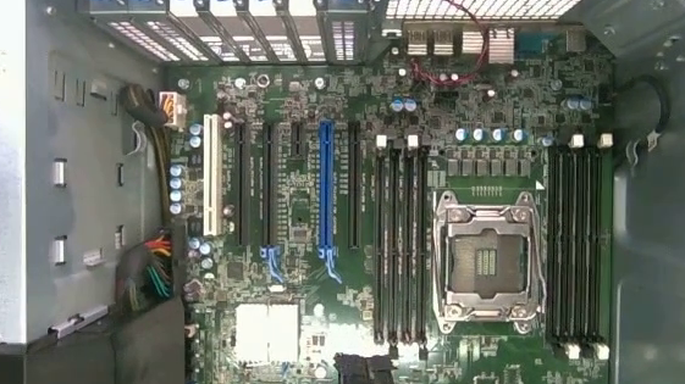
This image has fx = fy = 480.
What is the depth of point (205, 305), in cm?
35.5
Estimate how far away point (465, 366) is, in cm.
35.1
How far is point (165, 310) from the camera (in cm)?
30.4
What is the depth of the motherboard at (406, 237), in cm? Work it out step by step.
True size: about 30.8 cm
Edge pixels: (186, 236), (610, 238)
Size in the image = sqrt((610 - 186)^2 + (238 - 236)^2) = 424 px
Distance from the camera = focal length * true size / size in the image = 480 * 30.8 / 424 = 34.9 cm
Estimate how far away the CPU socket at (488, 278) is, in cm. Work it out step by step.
True size: about 8.4 cm
Edge pixels: (488, 205), (488, 321)
Size in the image = 321 - 205 = 116 px
Distance from the camera = focal length * true size / size in the image = 480 * 8.4 / 116 = 34.8 cm
